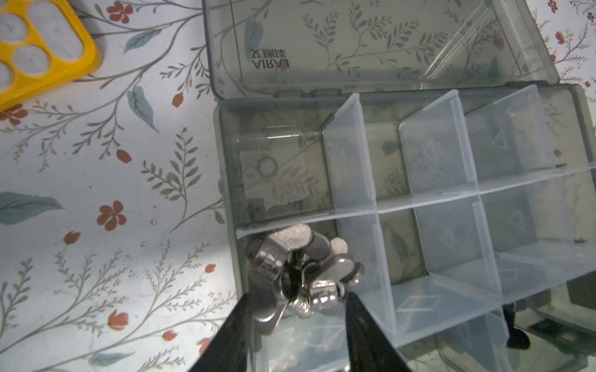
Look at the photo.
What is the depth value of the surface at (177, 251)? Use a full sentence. The distance from the camera to the surface at (177, 251) is 14.0 centimeters.
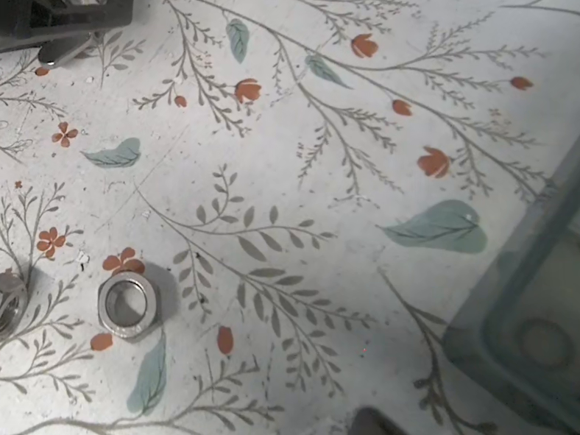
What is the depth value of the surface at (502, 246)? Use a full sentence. The distance from the camera to the surface at (502, 246) is 22.2 centimeters.
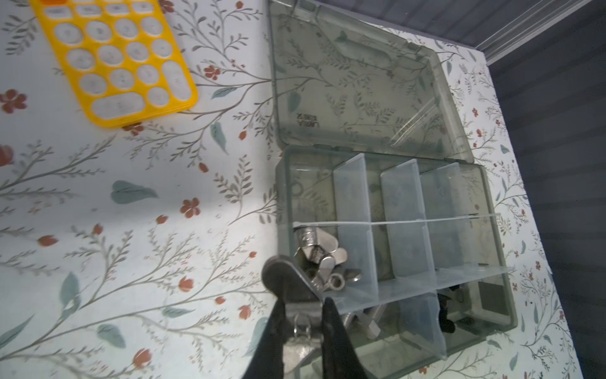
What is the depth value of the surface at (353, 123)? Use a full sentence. The distance from the camera to the surface at (353, 123) is 28.3 centimeters.
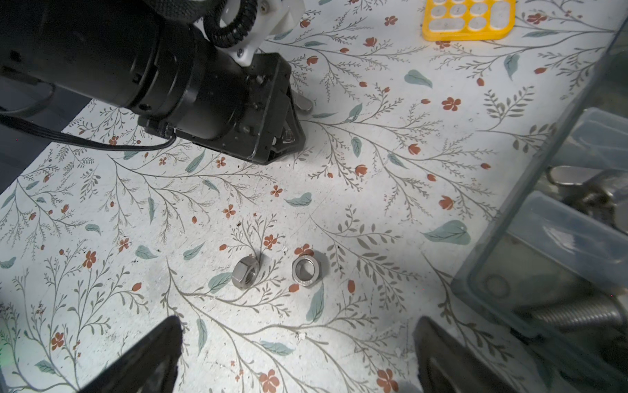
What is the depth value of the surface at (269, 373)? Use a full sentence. The distance from the camera to the surface at (269, 373) is 18.4 centimeters.
